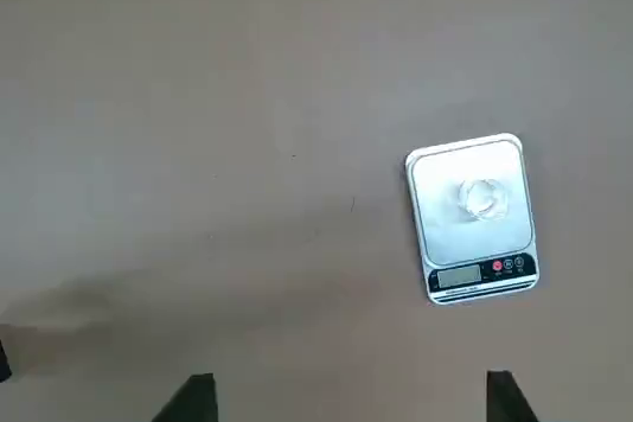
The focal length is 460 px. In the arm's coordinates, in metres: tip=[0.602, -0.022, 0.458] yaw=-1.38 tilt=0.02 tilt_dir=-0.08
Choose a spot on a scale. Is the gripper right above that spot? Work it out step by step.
Scale: pixel (467, 185)
Where the gripper would land: (374, 221)
Error right in the picture ≈ 0.115 m
Error up in the picture ≈ 0.048 m
Picture right, in the arm's axes = (cos(yaw), sin(yaw)) = (cos(-1.38), sin(-1.38)) = (0.190, -0.982)
Picture up, in the arm's axes = (-sin(yaw), cos(yaw)) = (0.982, 0.190)
Move = error right × picture right + error up × picture up = 0.115 × (0.190, -0.982) + 0.048 × (0.982, 0.190) = (0.069, -0.104) m
New position = tip + move = (0.602, -0.022) + (0.069, -0.104) = (0.671, -0.126) m
Distance to move = √(0.069² + (-0.104)²) = 0.125 m
Lined up (within 0.02 m)? 0.125 ≥ 0.02, so no
